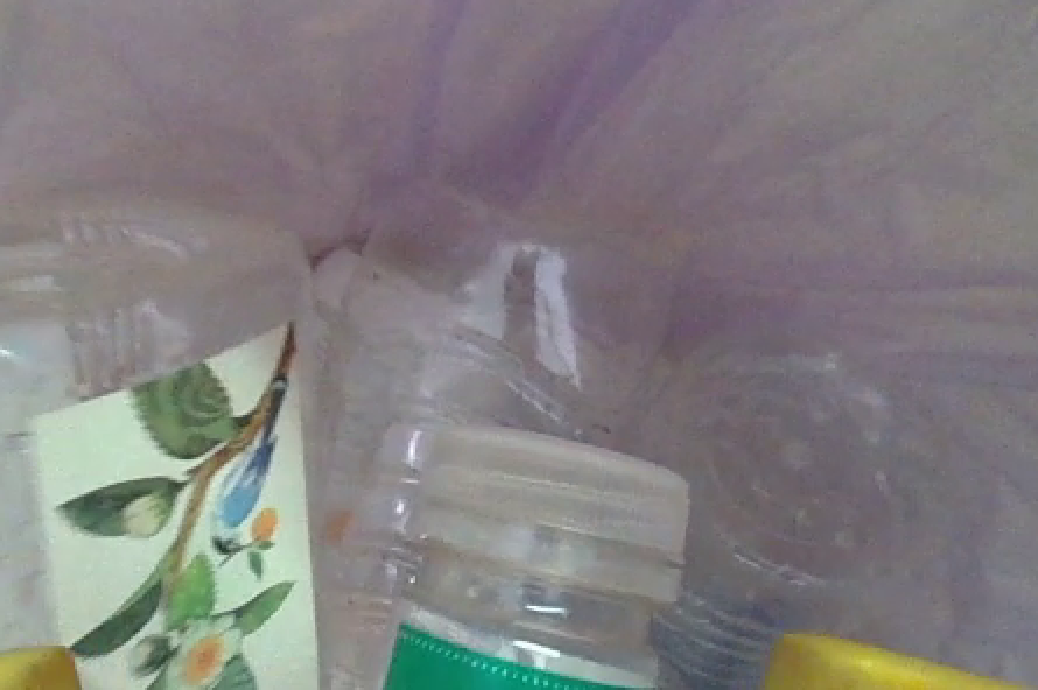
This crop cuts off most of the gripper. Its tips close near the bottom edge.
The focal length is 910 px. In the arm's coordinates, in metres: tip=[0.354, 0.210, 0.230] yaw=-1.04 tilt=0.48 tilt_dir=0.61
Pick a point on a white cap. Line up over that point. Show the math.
White cap: pixel (588, 516)
Where the gripper would land: (432, 614)
Offset right in the picture ≈ 0.021 m
Offset up in the picture ≈ 0.012 m
Picture right, in the arm's axes = (cos(yaw), sin(yaw)) = (cos(-1.04), sin(-1.04)) = (0.506, -0.862)
Picture up, in the arm's axes = (-sin(yaw), cos(yaw)) = (0.862, 0.506)
Move = offset right × picture right + offset up × picture up = 0.021 × (0.506, -0.862) + 0.012 × (0.862, 0.506) = (0.021, -0.012) m
New position = tip + move = (0.354, 0.210) + (0.021, -0.012) = (0.375, 0.198) m
Distance to move = √(0.021² + (-0.012)²) = 0.024 m
Lined up before the move (within 0.02 m)? 0.024 ≥ 0.02, so no
